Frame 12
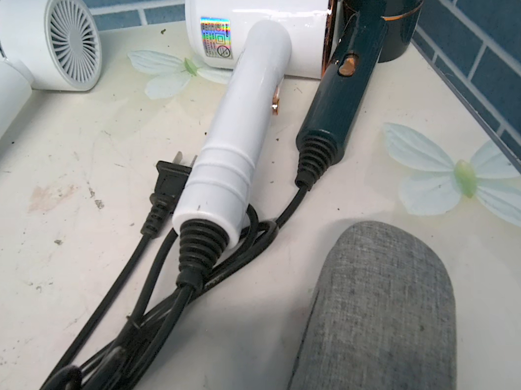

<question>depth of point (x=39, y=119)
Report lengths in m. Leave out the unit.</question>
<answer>0.267</answer>
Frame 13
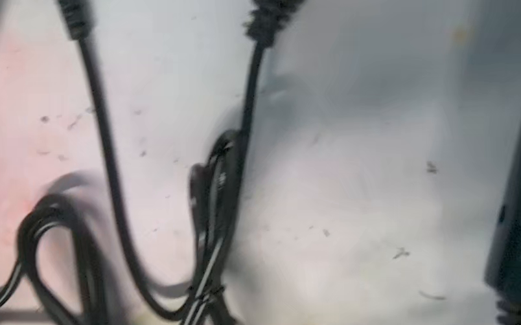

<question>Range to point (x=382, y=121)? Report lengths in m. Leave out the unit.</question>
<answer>0.171</answer>
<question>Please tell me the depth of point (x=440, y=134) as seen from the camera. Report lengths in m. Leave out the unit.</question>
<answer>0.166</answer>
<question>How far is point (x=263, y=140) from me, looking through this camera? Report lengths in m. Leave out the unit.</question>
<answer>0.182</answer>
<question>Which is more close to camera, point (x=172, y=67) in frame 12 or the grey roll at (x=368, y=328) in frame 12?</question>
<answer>grey roll at (x=368, y=328) in frame 12</answer>
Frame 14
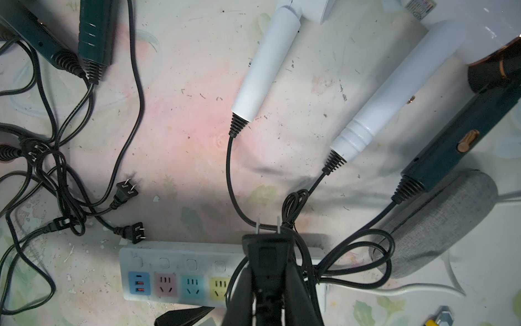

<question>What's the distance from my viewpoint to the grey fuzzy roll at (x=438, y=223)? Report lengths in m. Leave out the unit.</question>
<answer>0.211</answer>
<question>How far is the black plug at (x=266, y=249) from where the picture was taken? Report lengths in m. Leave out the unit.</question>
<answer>0.088</answer>
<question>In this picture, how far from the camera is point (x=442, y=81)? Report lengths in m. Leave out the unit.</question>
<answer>0.233</answer>
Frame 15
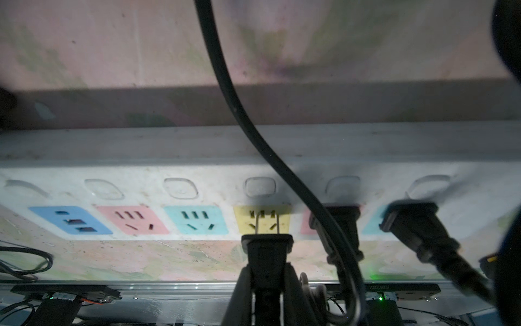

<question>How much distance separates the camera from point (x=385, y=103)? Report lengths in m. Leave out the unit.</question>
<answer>0.095</answer>
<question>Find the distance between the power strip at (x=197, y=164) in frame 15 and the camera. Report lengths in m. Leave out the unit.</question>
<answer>0.082</answer>
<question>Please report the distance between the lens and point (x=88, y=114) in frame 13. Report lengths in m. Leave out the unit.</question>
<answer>0.203</answer>
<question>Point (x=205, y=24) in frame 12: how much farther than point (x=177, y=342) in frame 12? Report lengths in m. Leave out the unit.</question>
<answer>0.092</answer>
